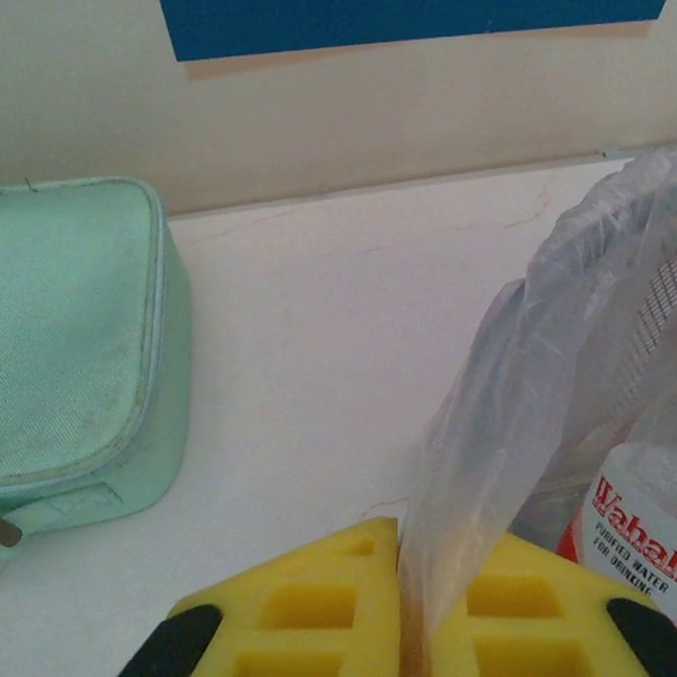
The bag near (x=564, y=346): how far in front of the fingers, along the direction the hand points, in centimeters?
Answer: 1.1 cm
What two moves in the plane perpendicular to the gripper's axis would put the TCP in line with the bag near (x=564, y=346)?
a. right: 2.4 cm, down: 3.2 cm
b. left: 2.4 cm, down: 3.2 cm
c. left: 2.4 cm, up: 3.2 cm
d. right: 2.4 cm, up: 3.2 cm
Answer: d
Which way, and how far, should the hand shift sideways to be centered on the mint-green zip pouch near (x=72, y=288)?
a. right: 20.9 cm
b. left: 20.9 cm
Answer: b
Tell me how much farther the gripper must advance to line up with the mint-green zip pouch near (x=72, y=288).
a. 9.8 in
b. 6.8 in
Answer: a
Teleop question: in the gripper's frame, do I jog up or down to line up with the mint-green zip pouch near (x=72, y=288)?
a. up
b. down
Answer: b
